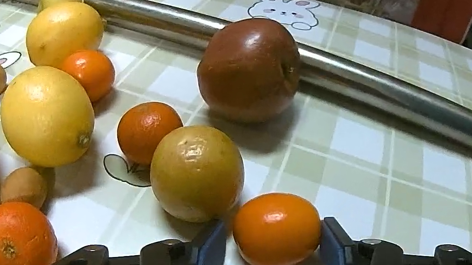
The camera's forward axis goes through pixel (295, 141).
Input: Where would the tangerine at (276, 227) be in the camera's coordinate system (x right, y down, z forward)? Give x, y, z in cm.
Output: [0.1, 3.4, 14.1]
